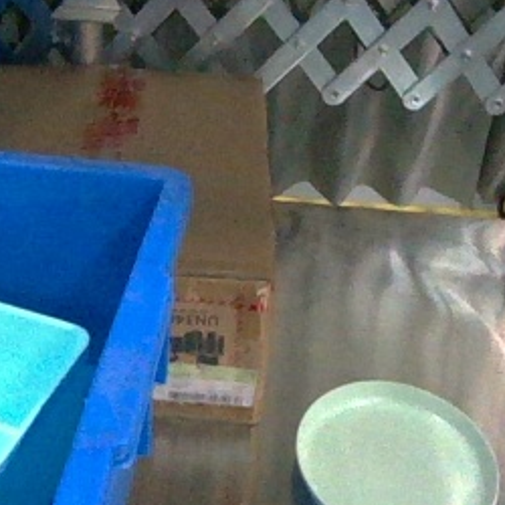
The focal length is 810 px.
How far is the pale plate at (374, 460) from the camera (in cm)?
72.5
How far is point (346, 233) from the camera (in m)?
1.111
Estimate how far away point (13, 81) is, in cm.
105.6
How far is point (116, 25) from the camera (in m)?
1.102
